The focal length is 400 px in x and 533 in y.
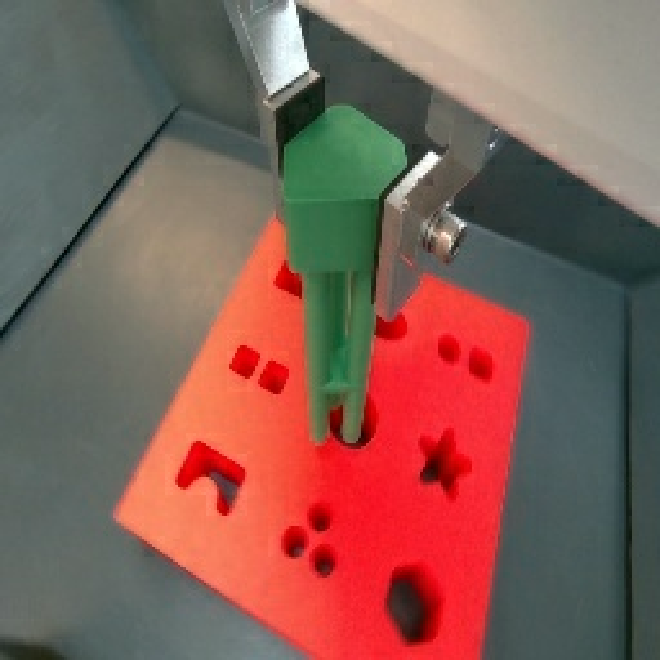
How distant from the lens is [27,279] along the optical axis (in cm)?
38.1

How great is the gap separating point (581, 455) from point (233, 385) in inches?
11.26

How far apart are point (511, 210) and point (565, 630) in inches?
11.08

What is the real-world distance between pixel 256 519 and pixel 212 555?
3.1 centimetres

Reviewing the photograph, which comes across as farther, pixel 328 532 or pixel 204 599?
pixel 204 599

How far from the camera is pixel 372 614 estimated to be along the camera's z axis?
0.236 m

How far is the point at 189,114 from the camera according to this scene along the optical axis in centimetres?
50.2

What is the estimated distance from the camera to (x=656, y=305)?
1.183 ft

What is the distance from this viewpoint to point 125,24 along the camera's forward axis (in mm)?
465

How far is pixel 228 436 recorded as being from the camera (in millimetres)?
279

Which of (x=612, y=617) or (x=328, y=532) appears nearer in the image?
(x=328, y=532)

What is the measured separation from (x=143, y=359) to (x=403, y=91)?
0.307m

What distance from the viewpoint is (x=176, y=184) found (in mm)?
450

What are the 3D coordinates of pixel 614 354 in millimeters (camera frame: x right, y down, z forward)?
(272, 17, 371)

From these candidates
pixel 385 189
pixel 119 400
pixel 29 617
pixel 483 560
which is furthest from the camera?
pixel 119 400

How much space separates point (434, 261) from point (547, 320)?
0.378 feet

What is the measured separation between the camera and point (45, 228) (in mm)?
394

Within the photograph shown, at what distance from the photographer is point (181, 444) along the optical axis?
276 mm

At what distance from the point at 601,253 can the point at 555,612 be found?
0.259m

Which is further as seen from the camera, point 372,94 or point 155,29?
point 155,29

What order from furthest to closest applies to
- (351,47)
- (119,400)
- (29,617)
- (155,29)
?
(155,29), (351,47), (119,400), (29,617)

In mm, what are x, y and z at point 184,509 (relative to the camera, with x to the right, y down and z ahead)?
(-89, 87, 259)

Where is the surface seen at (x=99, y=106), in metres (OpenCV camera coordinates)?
(-0.246, -0.184, 0.439)
